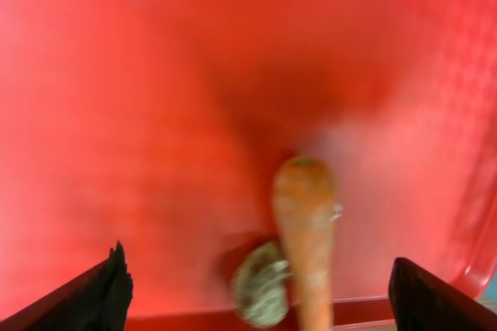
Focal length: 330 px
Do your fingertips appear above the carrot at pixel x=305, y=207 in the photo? No.
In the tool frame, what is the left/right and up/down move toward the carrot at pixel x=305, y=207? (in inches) Right 1.0in, down 1.1in.
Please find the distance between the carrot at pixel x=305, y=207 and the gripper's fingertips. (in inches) 3.3in.
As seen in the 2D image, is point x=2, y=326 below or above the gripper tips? Below.
